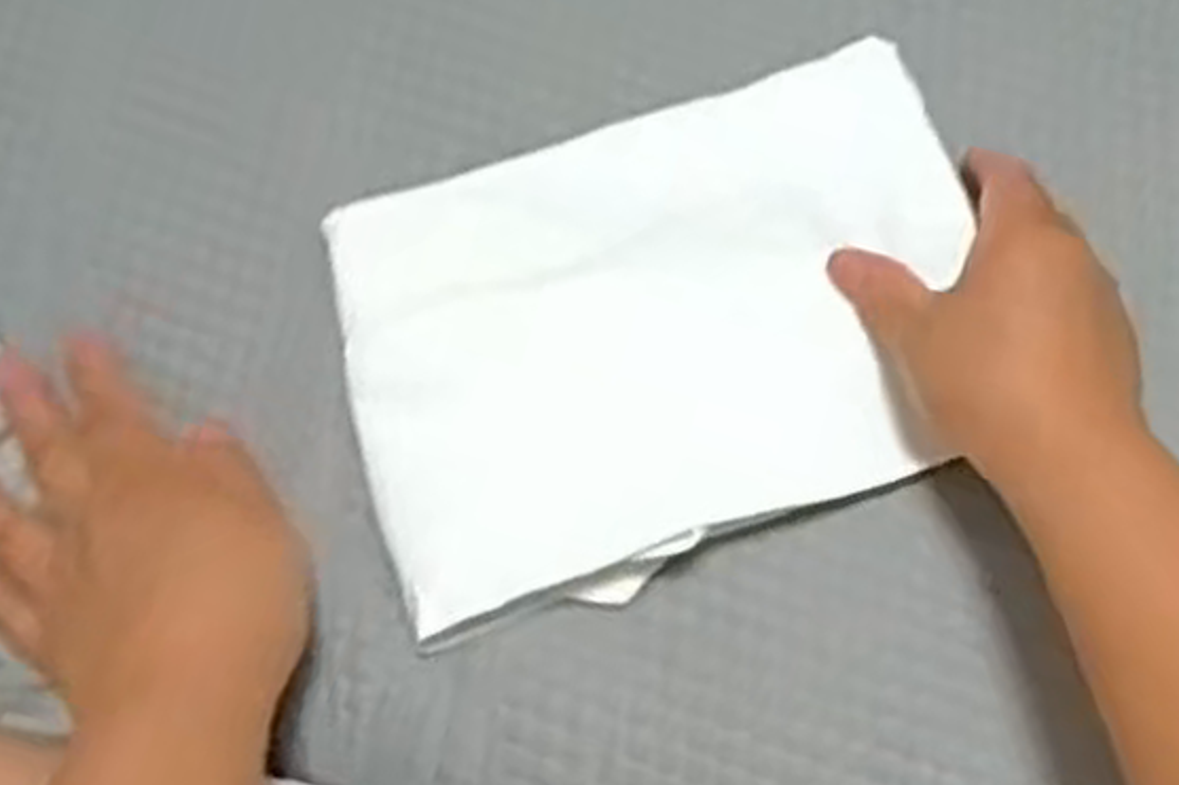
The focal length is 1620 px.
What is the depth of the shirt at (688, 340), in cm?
55.0
